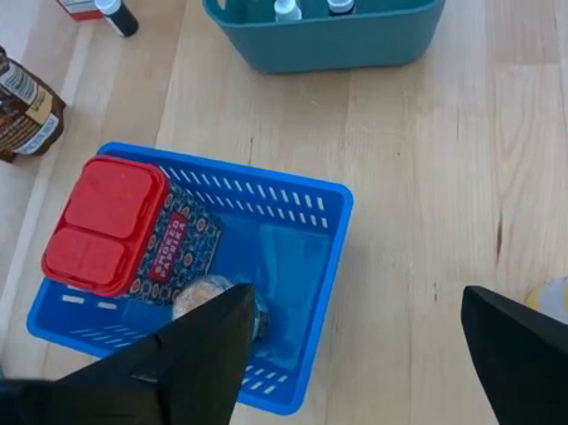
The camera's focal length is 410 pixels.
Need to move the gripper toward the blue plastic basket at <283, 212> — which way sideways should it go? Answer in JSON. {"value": "left"}
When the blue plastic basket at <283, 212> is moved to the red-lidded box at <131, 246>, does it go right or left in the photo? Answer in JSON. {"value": "left"}
